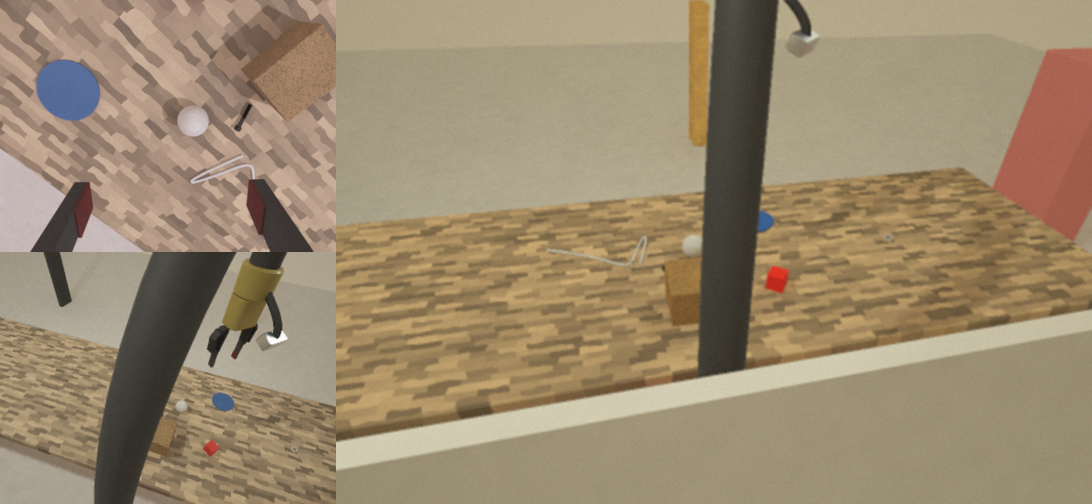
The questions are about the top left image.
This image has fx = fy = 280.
the box at [295, 69] up/down from approach axis (gripper frame): up 2 cm
lateral correction for the bolt at [242, 118]: right
closer to gripper tips (the ball at [192, 120], the coaster at [68, 90]): the ball
